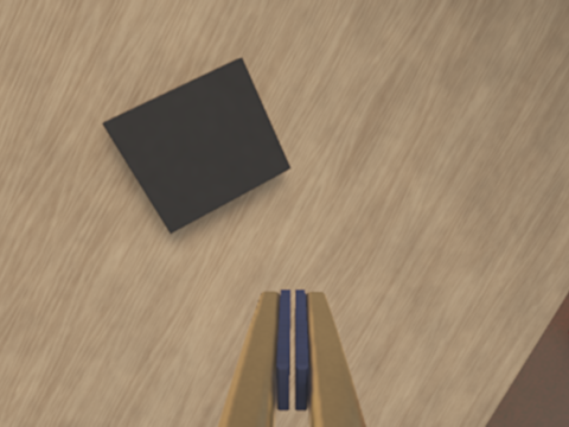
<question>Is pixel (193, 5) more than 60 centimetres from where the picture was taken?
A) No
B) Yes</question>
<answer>A) No</answer>
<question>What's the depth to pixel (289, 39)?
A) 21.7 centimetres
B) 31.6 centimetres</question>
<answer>B) 31.6 centimetres</answer>
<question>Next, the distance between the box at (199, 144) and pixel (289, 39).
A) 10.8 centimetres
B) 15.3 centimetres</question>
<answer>A) 10.8 centimetres</answer>
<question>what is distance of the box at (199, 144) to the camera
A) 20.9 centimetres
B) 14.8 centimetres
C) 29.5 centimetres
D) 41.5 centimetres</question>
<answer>C) 29.5 centimetres</answer>
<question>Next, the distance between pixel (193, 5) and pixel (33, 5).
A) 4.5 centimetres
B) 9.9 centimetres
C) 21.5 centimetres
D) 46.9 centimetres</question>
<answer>B) 9.9 centimetres</answer>
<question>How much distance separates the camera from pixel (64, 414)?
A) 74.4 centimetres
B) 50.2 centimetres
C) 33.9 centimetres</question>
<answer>C) 33.9 centimetres</answer>
